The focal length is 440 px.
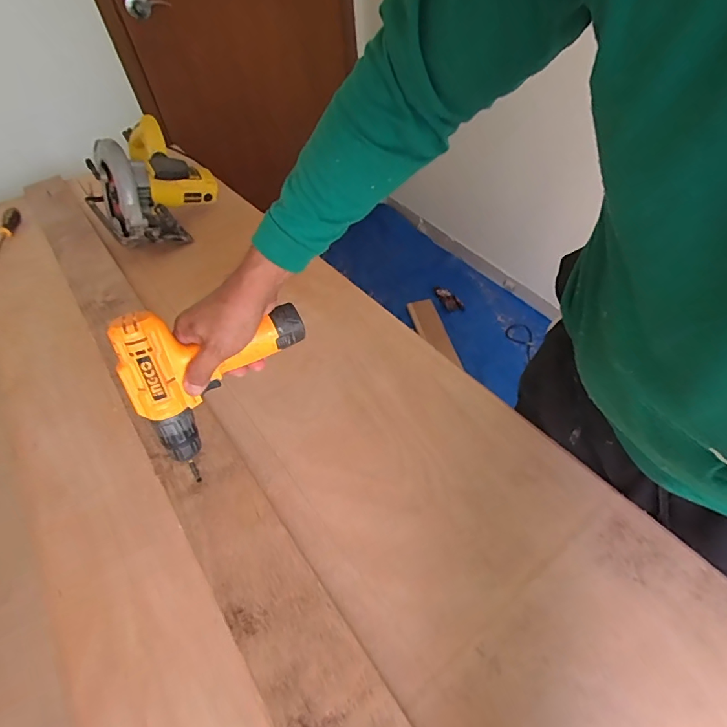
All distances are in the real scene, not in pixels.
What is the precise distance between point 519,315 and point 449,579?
140.3 centimetres

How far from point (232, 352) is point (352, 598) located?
29.5 centimetres

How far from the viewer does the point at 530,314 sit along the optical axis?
1705 millimetres

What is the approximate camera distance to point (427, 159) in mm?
417

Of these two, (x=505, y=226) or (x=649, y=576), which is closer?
(x=649, y=576)

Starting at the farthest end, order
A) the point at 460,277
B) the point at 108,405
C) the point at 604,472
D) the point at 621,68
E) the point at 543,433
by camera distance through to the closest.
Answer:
the point at 460,277
the point at 108,405
the point at 543,433
the point at 604,472
the point at 621,68

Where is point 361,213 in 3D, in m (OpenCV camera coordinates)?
(-0.002, -0.152, 0.445)

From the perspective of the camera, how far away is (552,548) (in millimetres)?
498

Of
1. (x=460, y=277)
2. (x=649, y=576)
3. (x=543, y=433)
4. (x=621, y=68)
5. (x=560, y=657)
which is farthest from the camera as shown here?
(x=460, y=277)

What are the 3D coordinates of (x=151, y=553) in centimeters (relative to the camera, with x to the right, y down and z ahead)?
(-25.0, 22.4, 51.5)

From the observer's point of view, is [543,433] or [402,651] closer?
[402,651]

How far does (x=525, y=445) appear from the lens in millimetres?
584

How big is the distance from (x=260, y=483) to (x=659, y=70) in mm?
539

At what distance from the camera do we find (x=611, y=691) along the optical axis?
16.07 inches

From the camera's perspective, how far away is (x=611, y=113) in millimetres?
227

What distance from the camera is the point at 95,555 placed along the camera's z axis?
0.519 metres

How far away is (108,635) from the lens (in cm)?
46.7

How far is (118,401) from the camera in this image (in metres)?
0.683

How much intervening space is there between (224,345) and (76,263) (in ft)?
2.240

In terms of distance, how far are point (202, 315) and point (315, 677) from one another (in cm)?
37.3

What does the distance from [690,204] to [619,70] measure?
7.2 cm

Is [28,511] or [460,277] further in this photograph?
[460,277]

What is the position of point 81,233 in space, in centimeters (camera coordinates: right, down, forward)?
(-64.9, -30.0, 100.3)
